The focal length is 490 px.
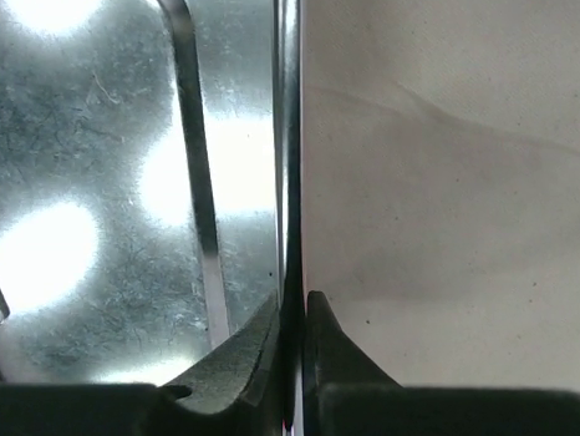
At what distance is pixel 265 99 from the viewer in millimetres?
125

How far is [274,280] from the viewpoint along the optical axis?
0.503ft

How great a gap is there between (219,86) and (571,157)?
0.09 meters

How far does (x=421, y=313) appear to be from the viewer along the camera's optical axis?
6.00 inches

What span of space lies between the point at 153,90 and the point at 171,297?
0.07m

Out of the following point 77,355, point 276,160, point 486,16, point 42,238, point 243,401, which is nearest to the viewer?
point 243,401

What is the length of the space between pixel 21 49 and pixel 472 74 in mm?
112

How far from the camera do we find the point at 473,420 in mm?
31

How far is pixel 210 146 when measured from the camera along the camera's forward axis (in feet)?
0.44

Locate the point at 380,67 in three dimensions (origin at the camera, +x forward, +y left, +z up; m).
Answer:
(0.117, -0.022, 0.036)

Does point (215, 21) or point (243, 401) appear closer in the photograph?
point (243, 401)

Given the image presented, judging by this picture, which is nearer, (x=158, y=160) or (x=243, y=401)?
(x=243, y=401)

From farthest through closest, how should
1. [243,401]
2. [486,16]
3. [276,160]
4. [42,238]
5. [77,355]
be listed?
[77,355] > [42,238] > [276,160] > [486,16] > [243,401]

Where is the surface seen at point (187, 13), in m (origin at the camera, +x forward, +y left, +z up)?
(0.118, 0.024, 0.048)

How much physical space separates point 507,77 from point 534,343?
8.9 cm

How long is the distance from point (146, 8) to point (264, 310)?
7.9 centimetres

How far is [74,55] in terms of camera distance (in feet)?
0.42

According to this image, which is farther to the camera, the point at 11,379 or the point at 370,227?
the point at 11,379

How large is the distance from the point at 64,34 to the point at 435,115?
0.09 meters

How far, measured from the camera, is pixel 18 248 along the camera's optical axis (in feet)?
0.52

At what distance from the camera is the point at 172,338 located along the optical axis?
0.17 m

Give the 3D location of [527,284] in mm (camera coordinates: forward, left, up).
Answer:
(142, -72, -20)

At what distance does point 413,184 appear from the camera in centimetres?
13.1
